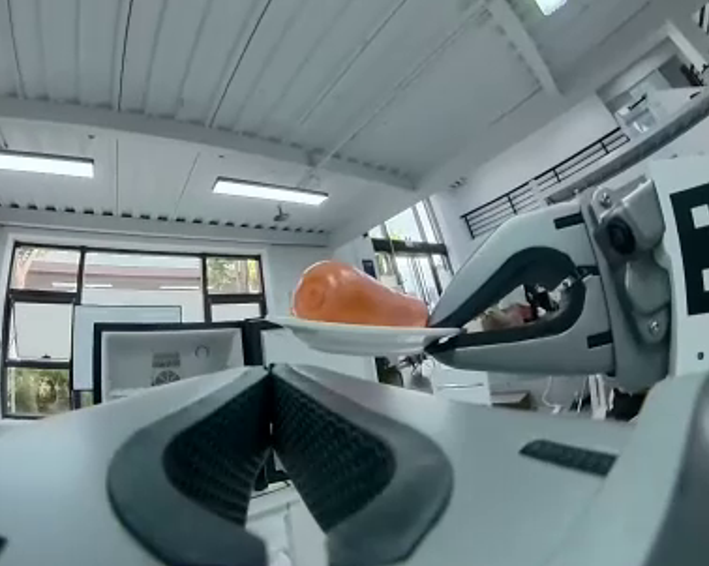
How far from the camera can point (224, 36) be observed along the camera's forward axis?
114.7 centimetres

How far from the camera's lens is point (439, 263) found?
26.705ft

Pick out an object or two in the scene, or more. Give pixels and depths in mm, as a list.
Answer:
- plate [361,338]: 139 mm

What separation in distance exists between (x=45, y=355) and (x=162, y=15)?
385.3cm

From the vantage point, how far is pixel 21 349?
1899 millimetres

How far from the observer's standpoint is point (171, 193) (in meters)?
2.546

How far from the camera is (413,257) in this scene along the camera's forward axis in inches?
286.99

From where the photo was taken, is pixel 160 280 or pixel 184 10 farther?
pixel 160 280

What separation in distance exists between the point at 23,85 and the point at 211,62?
1365 millimetres

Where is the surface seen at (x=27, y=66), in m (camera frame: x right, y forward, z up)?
(-1.902, 0.624, 1.280)

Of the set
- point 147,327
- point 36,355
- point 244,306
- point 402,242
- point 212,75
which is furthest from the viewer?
point 402,242

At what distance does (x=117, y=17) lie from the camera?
2.386 feet

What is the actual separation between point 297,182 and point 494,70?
7.428 feet

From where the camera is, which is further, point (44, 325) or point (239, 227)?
point (239, 227)

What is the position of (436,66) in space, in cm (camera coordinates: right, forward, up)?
(74.6, 188.5, 162.7)

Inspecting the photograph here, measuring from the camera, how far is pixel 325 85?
180.1cm

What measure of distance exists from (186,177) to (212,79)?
1.244 meters

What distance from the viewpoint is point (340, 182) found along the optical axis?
3.298m
